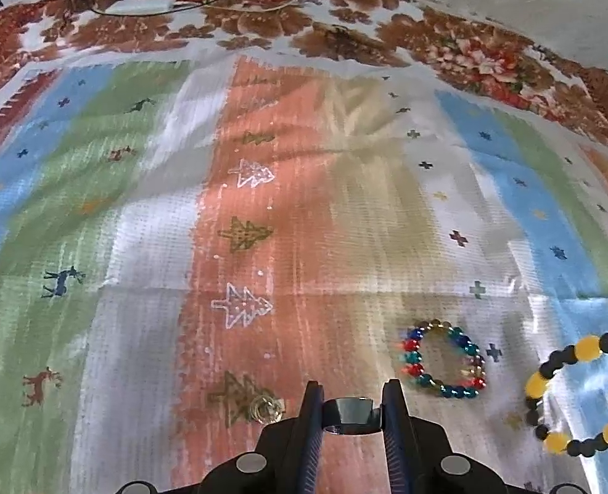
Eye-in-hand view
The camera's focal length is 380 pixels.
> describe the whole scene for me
A gripper is holding a shiny metallic ring-like band above a striped cloth printed with trees, deer and small crosses. A multicolored bead bracelet and a black and yellow beaded loop lie to the right, and a small shiny ring-like item sits left of the jaws. A brown and white floral fabric shows along the top.
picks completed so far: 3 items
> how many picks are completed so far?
3 items
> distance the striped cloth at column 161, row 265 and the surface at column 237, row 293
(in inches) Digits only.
2.5
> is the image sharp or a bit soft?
a bit soft and grainy
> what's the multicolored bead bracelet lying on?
the striped cloth
